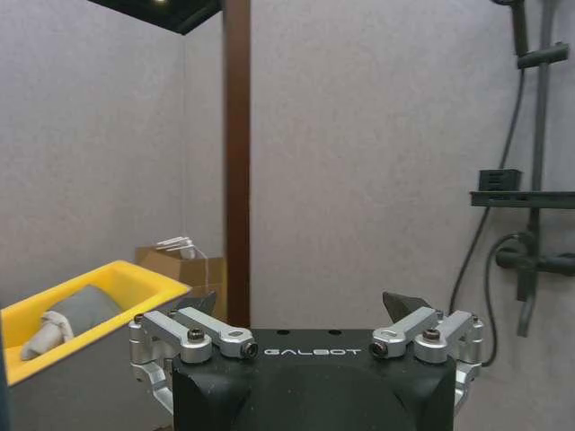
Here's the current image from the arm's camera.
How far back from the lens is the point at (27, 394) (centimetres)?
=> 106.9
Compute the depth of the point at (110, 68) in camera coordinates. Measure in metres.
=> 2.008
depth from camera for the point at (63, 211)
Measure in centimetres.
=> 189.5
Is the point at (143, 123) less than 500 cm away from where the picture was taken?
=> Yes.
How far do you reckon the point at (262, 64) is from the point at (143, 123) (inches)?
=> 33.8
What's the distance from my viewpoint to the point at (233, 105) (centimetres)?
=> 50.0
